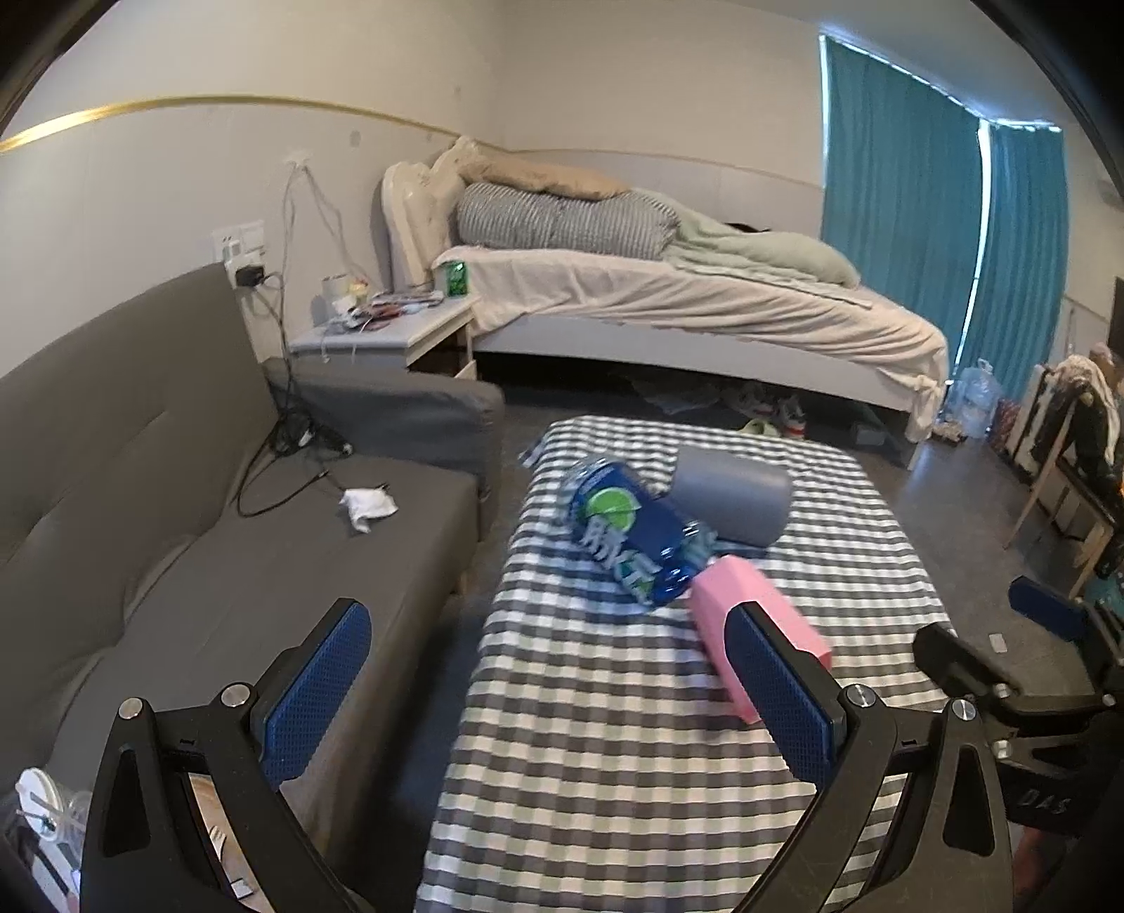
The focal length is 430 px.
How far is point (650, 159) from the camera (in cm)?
208.4
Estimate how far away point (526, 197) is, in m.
1.410
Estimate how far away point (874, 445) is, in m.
1.482
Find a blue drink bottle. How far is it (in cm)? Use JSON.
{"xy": [634, 534], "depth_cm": 27.2}
